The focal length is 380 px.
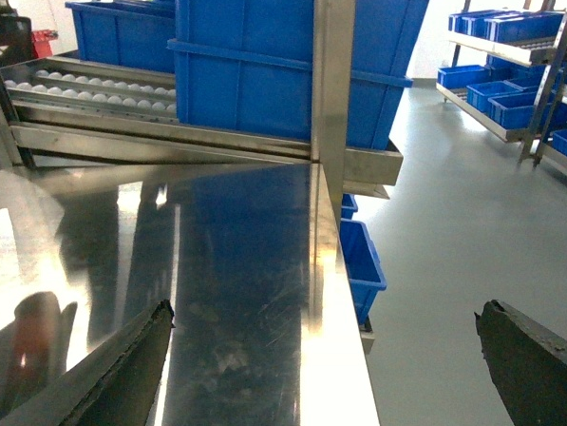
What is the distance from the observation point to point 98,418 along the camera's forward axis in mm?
71

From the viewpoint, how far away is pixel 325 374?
0.32 meters

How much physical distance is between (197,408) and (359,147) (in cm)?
65.1

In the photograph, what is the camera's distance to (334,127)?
712 mm

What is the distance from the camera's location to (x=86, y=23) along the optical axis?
3.781 feet

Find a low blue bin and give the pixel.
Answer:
(363,264)

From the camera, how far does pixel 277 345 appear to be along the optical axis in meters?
0.35

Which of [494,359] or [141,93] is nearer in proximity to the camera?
[494,359]

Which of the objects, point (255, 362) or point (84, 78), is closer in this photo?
point (255, 362)

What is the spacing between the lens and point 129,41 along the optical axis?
3.846 ft

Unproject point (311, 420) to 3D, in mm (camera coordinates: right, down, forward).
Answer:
(21, 160, 284)

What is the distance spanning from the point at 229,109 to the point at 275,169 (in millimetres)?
186

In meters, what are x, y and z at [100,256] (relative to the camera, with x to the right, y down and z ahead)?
(-0.231, 0.055, 0.476)

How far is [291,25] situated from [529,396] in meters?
0.75

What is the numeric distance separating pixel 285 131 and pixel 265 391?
60.5 cm

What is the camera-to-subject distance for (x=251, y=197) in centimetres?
62.8

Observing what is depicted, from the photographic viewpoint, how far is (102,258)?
18.60 inches

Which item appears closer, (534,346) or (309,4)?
(534,346)
